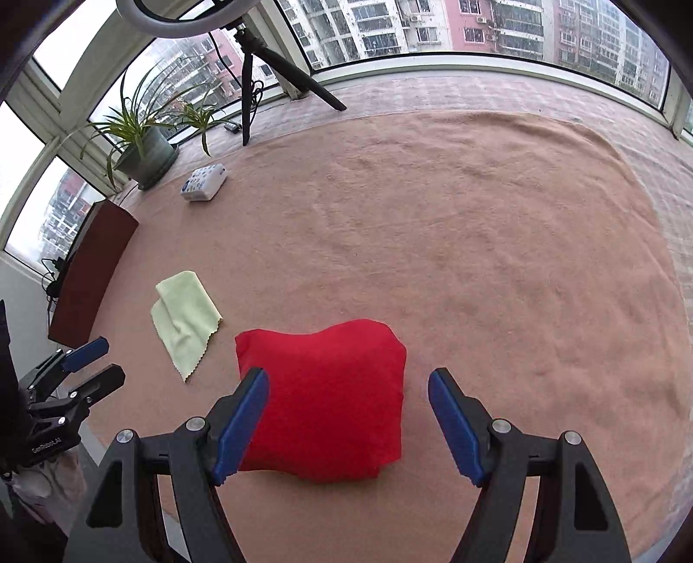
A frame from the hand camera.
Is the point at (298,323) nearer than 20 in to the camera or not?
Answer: Yes.
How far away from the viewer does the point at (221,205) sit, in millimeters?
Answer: 317 mm from the camera.
